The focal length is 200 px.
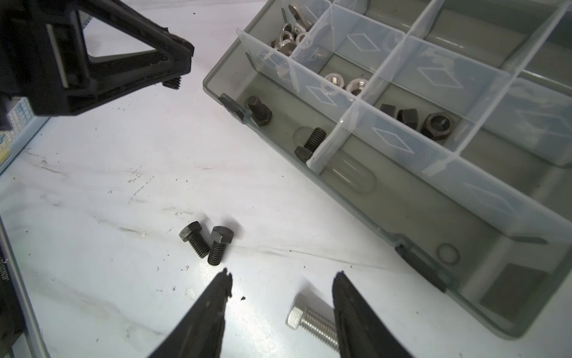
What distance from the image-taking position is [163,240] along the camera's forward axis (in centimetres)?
23.7

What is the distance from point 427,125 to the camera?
0.177m

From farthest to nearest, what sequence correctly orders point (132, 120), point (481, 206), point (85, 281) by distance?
1. point (132, 120)
2. point (85, 281)
3. point (481, 206)

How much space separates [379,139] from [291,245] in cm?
12.4

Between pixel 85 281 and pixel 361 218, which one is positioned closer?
pixel 361 218

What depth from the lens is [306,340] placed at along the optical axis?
17.4 cm

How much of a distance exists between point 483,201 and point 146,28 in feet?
0.812

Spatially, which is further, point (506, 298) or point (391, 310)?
point (391, 310)

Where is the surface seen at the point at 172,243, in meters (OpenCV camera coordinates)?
(-0.124, 0.082, 0.233)

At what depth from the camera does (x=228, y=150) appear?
243 mm

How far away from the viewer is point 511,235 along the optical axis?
0.149 meters

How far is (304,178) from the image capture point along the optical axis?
210 millimetres

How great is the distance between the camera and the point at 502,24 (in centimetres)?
16.6

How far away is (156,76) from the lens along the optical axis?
0.452 feet

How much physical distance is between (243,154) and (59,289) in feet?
0.967

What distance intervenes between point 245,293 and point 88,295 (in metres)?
0.210

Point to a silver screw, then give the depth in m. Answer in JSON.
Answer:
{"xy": [312, 319], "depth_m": 0.161}

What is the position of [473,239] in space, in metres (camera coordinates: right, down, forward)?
(0.155, 0.052, 0.159)
